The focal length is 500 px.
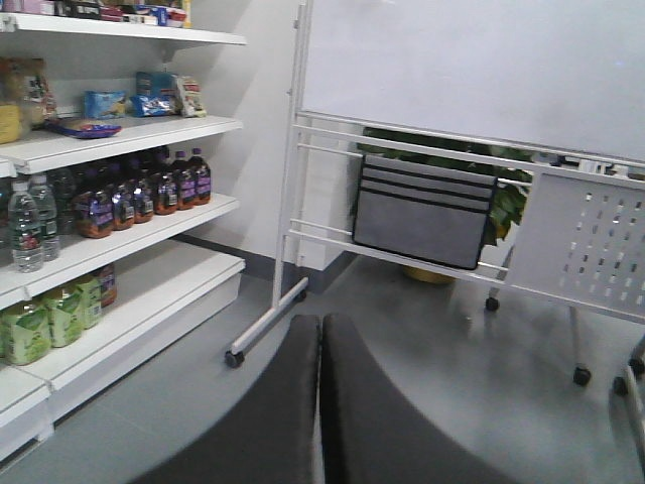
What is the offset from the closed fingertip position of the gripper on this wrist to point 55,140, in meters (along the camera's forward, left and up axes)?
(1.142, 0.665, 0.243)

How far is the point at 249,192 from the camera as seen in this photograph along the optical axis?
7.034ft

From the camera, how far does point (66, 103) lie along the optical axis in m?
1.559

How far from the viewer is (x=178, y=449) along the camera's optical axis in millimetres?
1316

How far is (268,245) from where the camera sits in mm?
2187

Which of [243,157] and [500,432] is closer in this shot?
[500,432]

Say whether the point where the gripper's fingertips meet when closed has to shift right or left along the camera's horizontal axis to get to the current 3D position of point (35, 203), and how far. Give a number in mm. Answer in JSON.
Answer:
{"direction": "left", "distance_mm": 685}

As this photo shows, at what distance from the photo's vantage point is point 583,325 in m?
2.137

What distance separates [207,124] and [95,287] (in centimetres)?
63.9

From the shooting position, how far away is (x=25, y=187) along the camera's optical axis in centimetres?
116.7

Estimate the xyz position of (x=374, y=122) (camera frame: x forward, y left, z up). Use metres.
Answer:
(1.495, -0.157, 0.309)

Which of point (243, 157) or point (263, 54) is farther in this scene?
point (243, 157)

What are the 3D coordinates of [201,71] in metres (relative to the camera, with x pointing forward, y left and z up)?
(2.058, 0.495, 0.634)

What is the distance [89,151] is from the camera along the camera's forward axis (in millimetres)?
1233

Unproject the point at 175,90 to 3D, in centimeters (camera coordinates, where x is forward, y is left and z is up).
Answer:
(178.1, 51.7, 48.1)

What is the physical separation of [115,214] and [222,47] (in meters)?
0.870

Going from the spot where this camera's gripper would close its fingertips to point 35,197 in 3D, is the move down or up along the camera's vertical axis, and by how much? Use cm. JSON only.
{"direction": "up", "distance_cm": 9.9}

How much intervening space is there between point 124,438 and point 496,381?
1.167 m

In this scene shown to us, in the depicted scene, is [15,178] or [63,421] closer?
[15,178]

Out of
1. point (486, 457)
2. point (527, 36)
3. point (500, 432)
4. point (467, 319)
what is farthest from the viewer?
point (467, 319)

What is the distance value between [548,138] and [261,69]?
43.90 inches

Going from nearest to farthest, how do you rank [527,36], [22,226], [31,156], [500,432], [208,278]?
1. [31,156]
2. [22,226]
3. [527,36]
4. [500,432]
5. [208,278]

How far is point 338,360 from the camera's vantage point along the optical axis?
0.093 m

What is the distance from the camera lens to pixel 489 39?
4.299ft

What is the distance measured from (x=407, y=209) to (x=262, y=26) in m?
0.945

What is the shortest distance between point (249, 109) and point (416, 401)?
1268mm

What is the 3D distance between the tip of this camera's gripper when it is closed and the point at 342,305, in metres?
1.985
